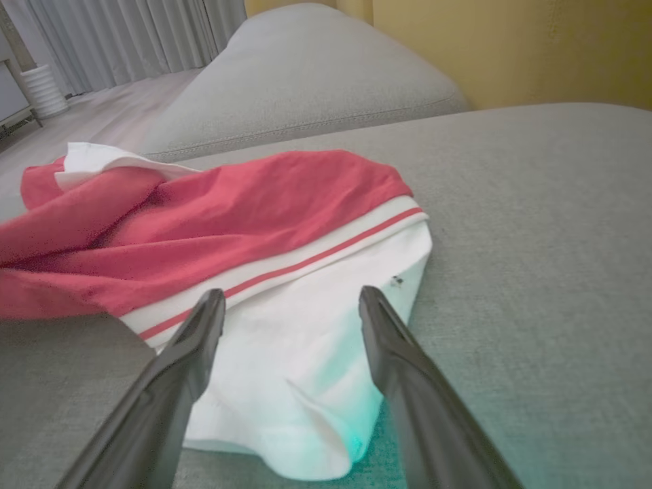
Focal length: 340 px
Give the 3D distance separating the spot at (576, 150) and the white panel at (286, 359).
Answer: 26.1 centimetres
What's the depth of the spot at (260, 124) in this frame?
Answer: 52.5 centimetres
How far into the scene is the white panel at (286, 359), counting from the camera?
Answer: 13.0 centimetres
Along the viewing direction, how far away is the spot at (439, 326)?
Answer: 14.6 centimetres
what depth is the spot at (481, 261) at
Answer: 17.4 centimetres
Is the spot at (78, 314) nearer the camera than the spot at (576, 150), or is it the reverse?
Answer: The spot at (78, 314)
